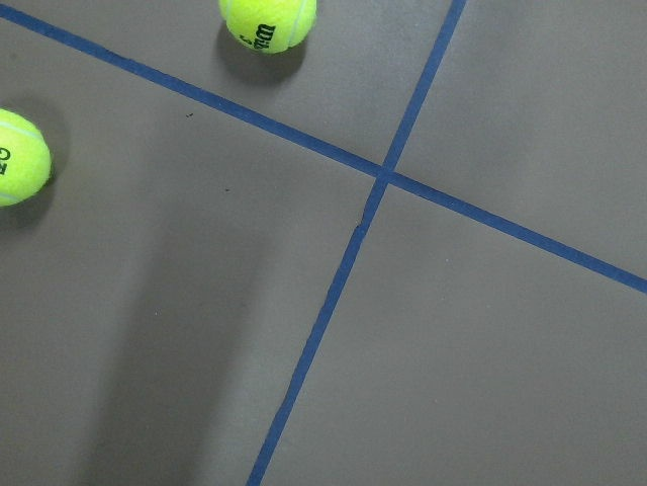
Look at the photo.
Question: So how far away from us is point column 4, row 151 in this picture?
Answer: Its depth is about 308mm.

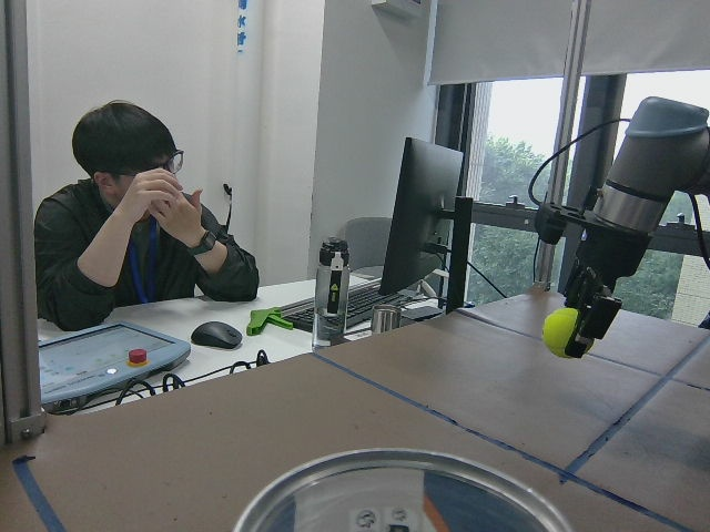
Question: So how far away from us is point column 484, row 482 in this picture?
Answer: Its depth is about 495mm.

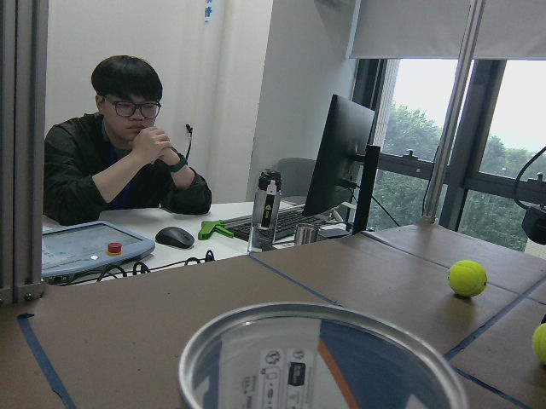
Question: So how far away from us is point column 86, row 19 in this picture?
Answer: Its depth is about 2204mm.

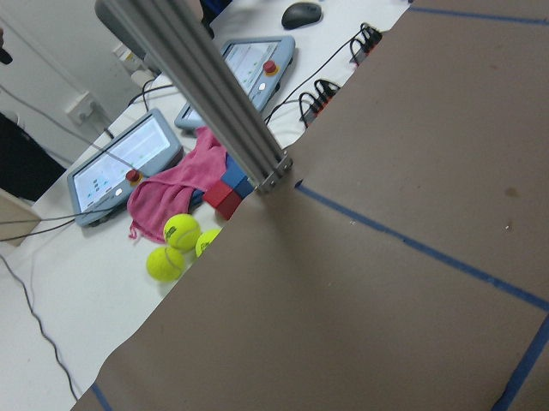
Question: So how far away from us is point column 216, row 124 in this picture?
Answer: Its depth is about 487mm.

